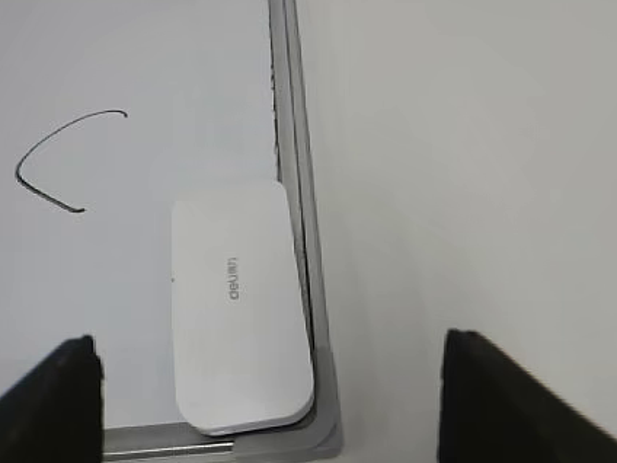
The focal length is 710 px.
### Between pixel (360, 219) and the eraser @ (237, 305), which is at greater depth?
A) pixel (360, 219)
B) the eraser @ (237, 305)
A

### The pale table @ (504, 128) — depth?
A) 42.6 centimeters
B) 26.8 centimeters
A

### whats closer to the camera pixel (230, 203) or pixel (504, 92)
A) pixel (230, 203)
B) pixel (504, 92)
A

### In this picture, how far from the camera is pixel (159, 172)?
A) 28.9 centimeters
B) 60.2 centimeters
C) 20.0 centimeters
D) 41.7 centimeters
D

### How far back from the lens is pixel (66, 163)?
A) 20.6 centimeters
B) 4.8 centimeters
C) 42.7 centimeters
D) 10.0 centimeters
C

### Is the separation between pixel (194, 453) and the camera under 20 centimeters?
A) Yes
B) No
B

### Kindly provide the distance between the eraser @ (237, 305) and pixel (159, 172).
A) 11.9 centimeters
B) 6.1 centimeters
C) 23.2 centimeters
D) 45.3 centimeters
A

### Please report the distance between the lens and pixel (149, 165).
A) 13.1 centimeters
B) 23.5 centimeters
C) 7.4 centimeters
D) 42.0 centimeters
D

